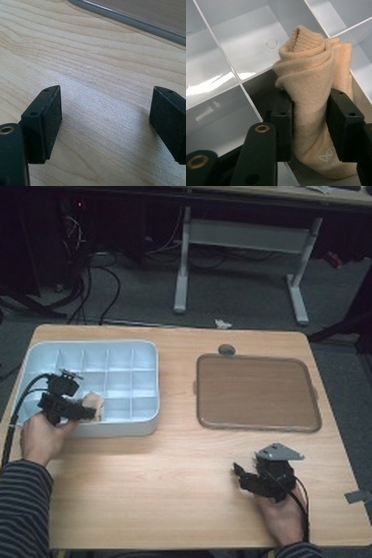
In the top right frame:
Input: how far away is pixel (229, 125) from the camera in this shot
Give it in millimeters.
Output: I'd say 140 millimeters.
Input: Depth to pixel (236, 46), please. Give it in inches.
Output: Looks like 6.1 inches.
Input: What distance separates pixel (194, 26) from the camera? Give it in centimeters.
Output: Maybe 14.8 centimeters.
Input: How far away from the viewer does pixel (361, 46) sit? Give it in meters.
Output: 0.161 meters or so.
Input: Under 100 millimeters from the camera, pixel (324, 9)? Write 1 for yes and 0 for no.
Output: 0
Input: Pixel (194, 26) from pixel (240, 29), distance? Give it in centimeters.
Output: Estimated: 3.7 centimeters.
